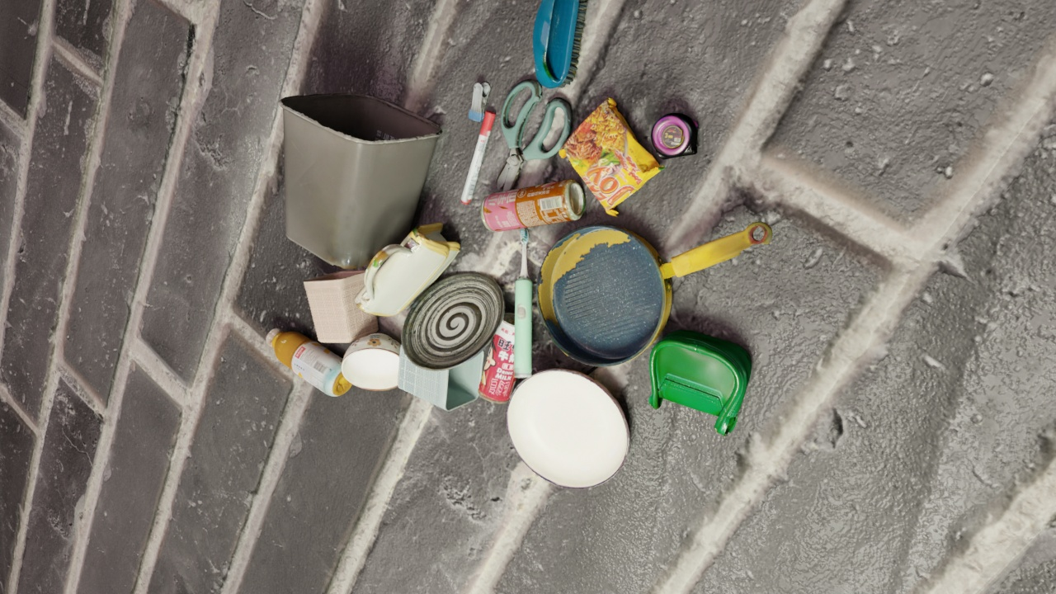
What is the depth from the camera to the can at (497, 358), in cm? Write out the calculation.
Opposite edges: (511, 314), (493, 402)
Actual size across the view ≈ 13.9 cm
Size in pixels = √((511 - 493)² + (402 - 314)²) = 90 px
Focal length ≈ 760 px
Distance = focal length × actual size / size in pixels = 760 × 13.9 / 90 = 117.4 cm
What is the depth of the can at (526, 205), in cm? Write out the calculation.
Opposite edges: (481, 214), (585, 198)
Actual size across the view ≈ 15.2 cm
Size in pixels = √((585 - 481)² + (214 - 198)²) = 105 px
Distance = focal length × actual size / size in pixels = 760 × 15.2 / 105 = 110.0 cm
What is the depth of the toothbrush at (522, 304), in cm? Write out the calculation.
Opposite edges: (524, 228), (522, 379)
Actual size across the view ≈ 22.2 cm
Size in pixels = √((524 - 522)² + (379 - 228)²) = 151 px
Distance = focal length × actual size / size in pixels = 760 × 22.2 / 151 = 111.7 cm
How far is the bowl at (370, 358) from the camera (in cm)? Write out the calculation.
Opposite edges: (341, 363), (399, 363)
Actual size across the view ≈ 9.8 cm
Size in pixels = 399 - 341 = 58 px
Distance = focal length × actual size / size in pixels = 760 × 9.8 / 58 = 128.4 cm
